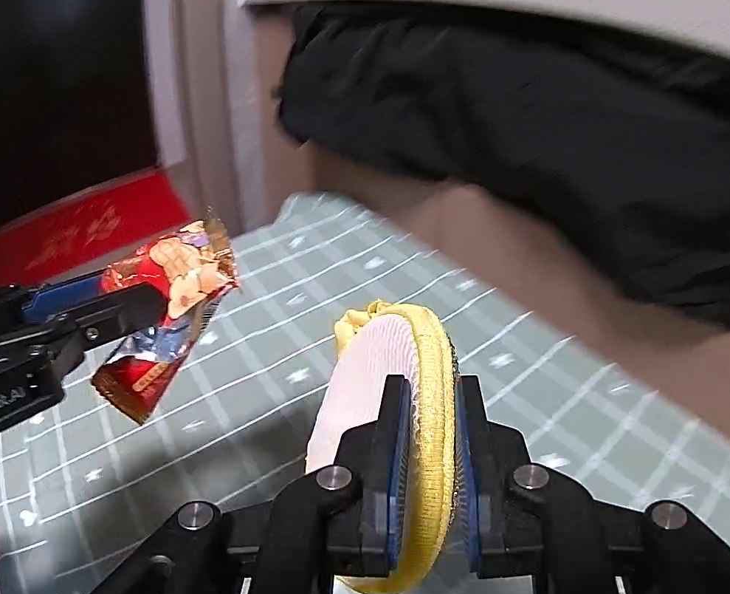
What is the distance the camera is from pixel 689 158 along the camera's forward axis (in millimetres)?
220

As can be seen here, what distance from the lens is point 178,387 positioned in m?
0.368

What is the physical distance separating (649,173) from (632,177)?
1.3 cm

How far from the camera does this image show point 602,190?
0.270 metres

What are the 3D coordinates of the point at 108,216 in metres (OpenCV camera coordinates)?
(-1.106, -0.316, 1.689)

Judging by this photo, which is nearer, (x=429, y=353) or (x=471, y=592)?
(x=429, y=353)

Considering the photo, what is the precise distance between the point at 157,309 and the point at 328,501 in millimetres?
141

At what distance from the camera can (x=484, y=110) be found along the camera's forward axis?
0.346m

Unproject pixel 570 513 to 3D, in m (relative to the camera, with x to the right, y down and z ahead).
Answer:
(0.032, 0.036, 0.062)

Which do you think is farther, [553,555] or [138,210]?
[138,210]

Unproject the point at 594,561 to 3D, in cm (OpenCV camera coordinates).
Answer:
(3.1, 3.9, 5.1)

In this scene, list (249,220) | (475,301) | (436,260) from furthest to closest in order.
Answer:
(249,220) > (436,260) > (475,301)

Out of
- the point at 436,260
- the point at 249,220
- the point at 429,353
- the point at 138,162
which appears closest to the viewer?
the point at 429,353

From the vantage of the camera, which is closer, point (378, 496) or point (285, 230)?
point (378, 496)

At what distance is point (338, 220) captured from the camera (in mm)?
579

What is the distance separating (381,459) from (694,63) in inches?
11.19

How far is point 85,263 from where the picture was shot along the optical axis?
1421 mm

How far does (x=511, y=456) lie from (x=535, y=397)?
11.43 inches

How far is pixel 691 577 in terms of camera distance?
4.2cm

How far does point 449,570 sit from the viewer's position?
0.242 m

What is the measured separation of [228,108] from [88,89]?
1420 mm

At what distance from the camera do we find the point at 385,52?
42.7 cm

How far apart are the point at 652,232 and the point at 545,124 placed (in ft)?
0.373
